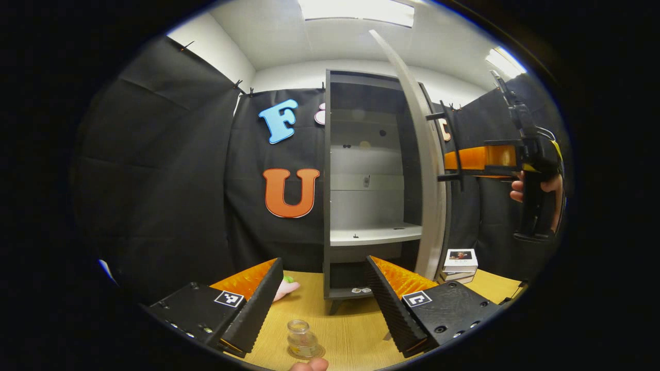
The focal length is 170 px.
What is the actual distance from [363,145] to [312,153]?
30.7cm

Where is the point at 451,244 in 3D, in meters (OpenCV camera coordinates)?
(0.809, 0.432, 0.794)

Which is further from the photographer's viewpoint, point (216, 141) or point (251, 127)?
point (251, 127)

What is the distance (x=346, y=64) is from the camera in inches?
54.70

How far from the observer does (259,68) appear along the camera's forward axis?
4.597ft

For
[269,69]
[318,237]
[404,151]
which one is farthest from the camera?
[269,69]

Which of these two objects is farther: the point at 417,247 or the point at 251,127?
the point at 251,127

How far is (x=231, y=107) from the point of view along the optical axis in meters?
0.798

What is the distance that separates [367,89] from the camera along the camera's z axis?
489 millimetres

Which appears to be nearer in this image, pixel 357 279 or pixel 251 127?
pixel 357 279

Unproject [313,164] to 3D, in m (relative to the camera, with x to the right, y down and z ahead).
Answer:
(-0.078, -0.135, 0.871)

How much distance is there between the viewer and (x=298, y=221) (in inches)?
31.84

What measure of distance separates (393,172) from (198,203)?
0.945 meters

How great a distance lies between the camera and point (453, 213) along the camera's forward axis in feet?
2.652

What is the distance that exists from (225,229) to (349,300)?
2.485 ft

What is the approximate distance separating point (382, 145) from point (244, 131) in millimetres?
793

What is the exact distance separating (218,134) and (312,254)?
0.909 m

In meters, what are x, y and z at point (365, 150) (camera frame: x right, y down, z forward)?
(0.166, -0.177, 0.691)

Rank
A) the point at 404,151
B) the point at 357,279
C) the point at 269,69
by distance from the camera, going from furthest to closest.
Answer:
1. the point at 269,69
2. the point at 404,151
3. the point at 357,279

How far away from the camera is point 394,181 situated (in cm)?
67.7

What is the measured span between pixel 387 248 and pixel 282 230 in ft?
1.716

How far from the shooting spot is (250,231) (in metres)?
0.813

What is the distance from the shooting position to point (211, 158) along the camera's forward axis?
710mm
